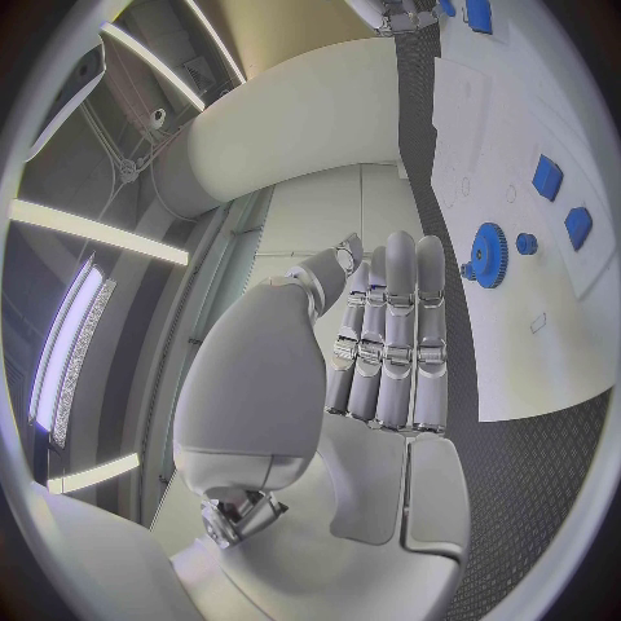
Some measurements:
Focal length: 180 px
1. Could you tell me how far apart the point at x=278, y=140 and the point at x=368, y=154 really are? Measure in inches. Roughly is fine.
28 in
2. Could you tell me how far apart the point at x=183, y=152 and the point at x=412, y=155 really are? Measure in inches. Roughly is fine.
65 in
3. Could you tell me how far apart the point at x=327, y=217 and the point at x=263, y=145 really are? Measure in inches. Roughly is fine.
28 in
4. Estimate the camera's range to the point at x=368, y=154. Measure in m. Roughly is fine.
1.16 m
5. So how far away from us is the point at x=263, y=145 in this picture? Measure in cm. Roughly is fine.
110 cm
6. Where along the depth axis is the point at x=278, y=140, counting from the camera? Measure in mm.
1079 mm
